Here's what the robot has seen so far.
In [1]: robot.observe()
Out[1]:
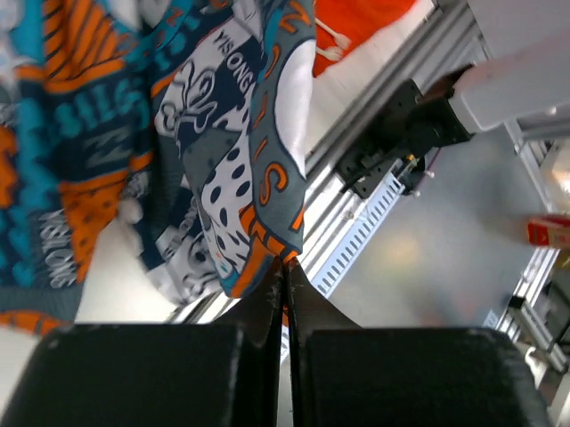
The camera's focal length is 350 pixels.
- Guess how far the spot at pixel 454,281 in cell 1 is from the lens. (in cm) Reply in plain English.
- Its depth is about 60.1cm.
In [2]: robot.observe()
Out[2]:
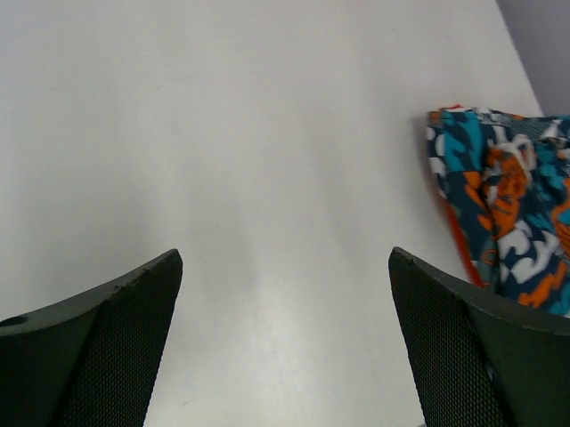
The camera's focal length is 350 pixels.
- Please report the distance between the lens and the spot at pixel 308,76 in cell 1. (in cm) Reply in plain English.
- Around 13.8cm.
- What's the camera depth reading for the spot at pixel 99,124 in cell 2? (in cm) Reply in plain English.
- It's about 28.5cm away.
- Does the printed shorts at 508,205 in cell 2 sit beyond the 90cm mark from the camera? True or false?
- false
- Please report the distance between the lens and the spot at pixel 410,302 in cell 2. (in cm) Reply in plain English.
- The spot at pixel 410,302 in cell 2 sits about 12.5cm away.
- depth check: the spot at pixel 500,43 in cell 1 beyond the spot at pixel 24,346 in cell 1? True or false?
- true
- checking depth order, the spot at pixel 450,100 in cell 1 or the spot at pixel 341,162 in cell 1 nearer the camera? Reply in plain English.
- Looks like the spot at pixel 450,100 in cell 1.
